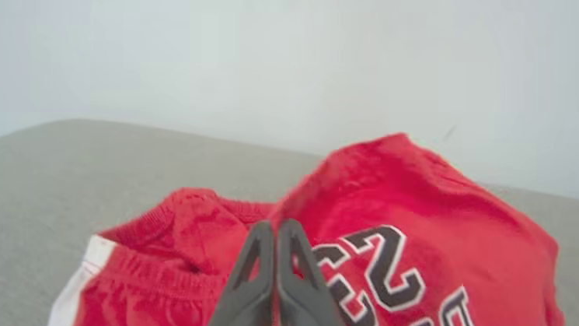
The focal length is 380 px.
more distant of the point at 131,191 / the point at 469,113 = the point at 469,113
depth reading for the point at 330,62 = 498 mm
farther-by the point at 200,8 vs the point at 123,178 = 148 mm
